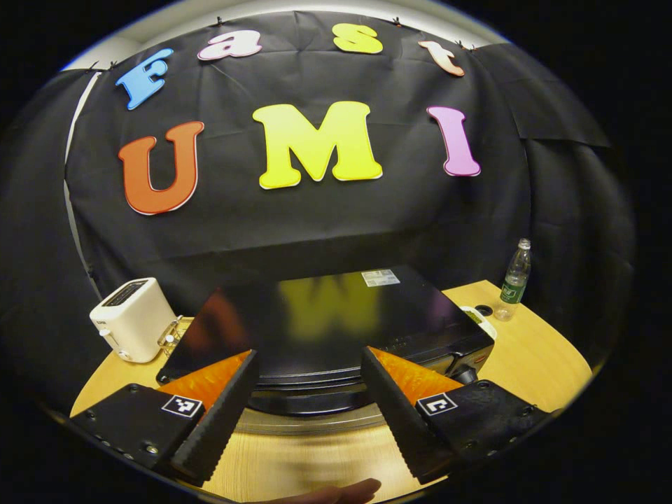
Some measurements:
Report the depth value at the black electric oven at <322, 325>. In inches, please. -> 8.2in
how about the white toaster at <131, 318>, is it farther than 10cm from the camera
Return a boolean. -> true
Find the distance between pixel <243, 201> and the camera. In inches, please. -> 21.0in
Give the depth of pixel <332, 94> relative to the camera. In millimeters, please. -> 503mm
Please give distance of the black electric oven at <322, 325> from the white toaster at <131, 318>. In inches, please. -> 15.3in
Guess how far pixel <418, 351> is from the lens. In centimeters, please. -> 16.3cm
